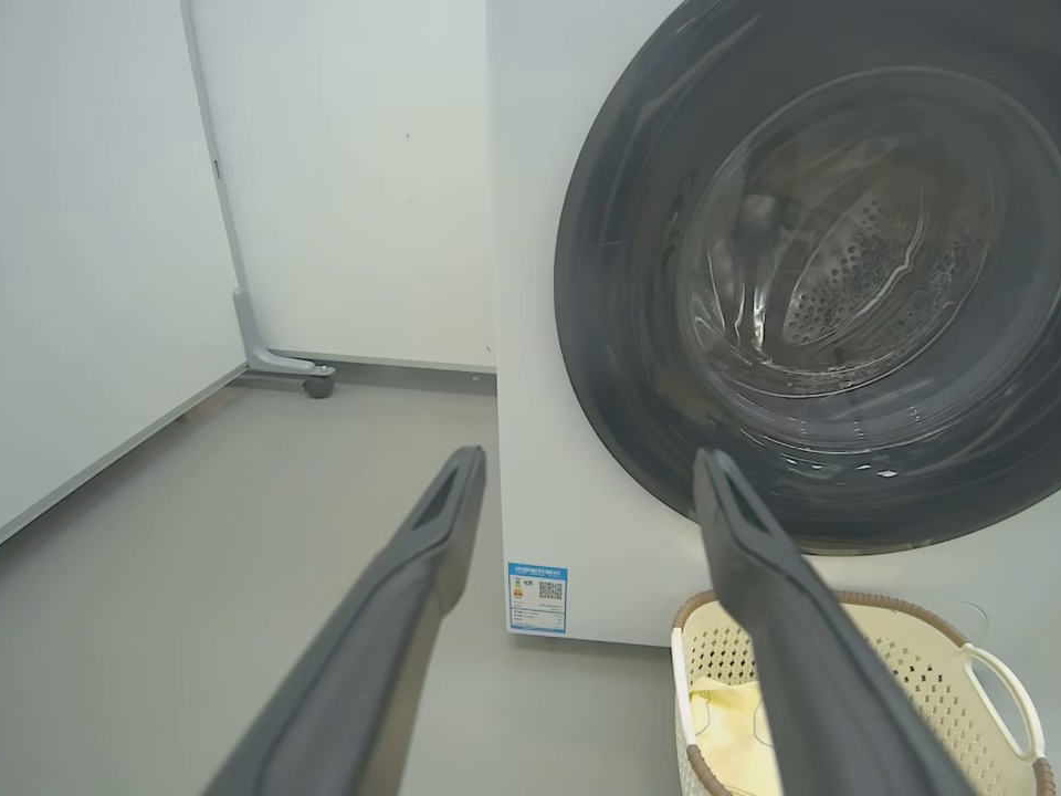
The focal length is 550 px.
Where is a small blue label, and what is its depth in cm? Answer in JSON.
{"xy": [537, 584], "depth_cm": 58.1}
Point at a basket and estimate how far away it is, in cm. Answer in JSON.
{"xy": [925, 650], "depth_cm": 52.4}
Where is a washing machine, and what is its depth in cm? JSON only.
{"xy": [881, 217], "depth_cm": 43.6}
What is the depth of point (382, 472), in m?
0.92
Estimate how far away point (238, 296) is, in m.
1.06
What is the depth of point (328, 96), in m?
0.92
